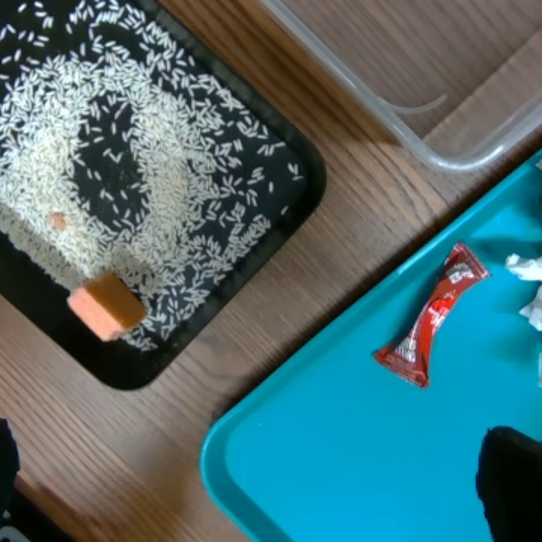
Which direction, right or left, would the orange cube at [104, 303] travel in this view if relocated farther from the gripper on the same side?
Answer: left
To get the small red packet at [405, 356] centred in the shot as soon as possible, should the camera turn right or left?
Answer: right
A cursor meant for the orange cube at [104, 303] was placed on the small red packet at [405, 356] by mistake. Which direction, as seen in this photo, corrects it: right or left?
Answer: left
